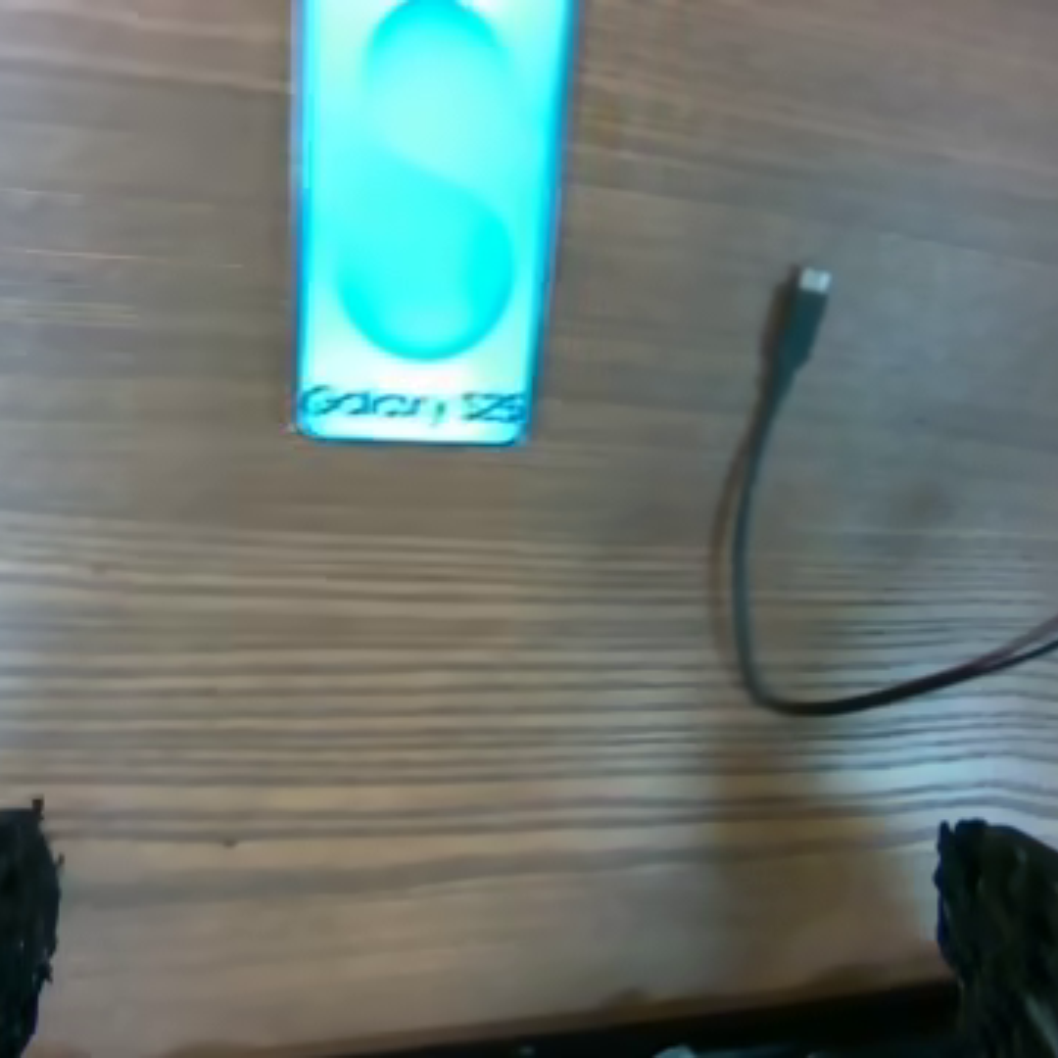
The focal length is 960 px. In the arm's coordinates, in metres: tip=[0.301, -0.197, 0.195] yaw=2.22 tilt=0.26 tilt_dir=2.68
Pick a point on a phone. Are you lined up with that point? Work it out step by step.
Phone: at (433, 74)
Spot straight below the gripper: (355, 419)
Offset right in the image ~ 0.024 m
Offset up in the image ~ 0.092 m
Image right, in the arm's axes = (cos(yaw), sin(yaw)) = (cos(2.22), sin(2.22)) = (-0.605, 0.797)
Image up, in the arm's axes = (-sin(yaw), cos(yaw)) = (-0.797, -0.605)
Move = offset right * image right + offset up * image up = 0.024 * (-0.605, 0.797) + 0.092 * (-0.797, -0.605) = (-0.088, -0.037) m
Target = tip + move = (0.301, -0.197) + (-0.088, -0.037) = (0.213, -0.234) m
Length of the move = sqrt((-0.088)**2 + (-0.037)**2) = 0.095 m
Lined up (within 0.02 m)? 0.095 >= 0.02, so no
